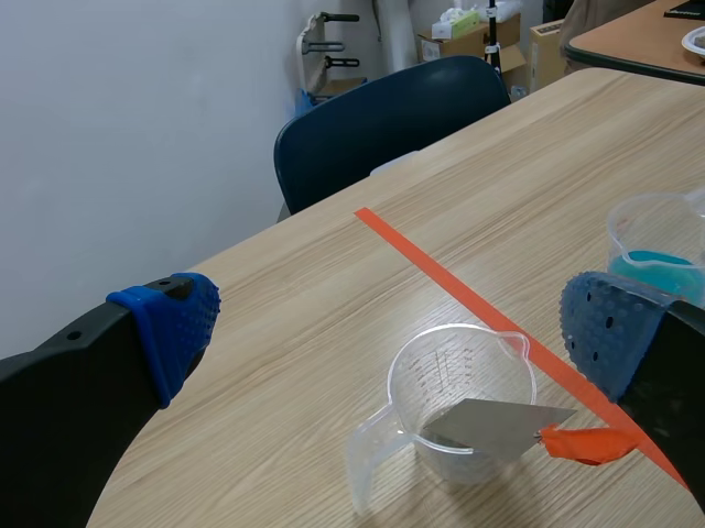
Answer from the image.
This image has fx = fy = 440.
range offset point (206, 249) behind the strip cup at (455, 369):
89cm
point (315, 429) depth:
37cm
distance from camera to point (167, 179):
109cm
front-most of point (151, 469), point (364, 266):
point (151, 469)
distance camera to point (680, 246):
38cm
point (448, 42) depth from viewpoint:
205cm
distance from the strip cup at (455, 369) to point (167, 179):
98cm
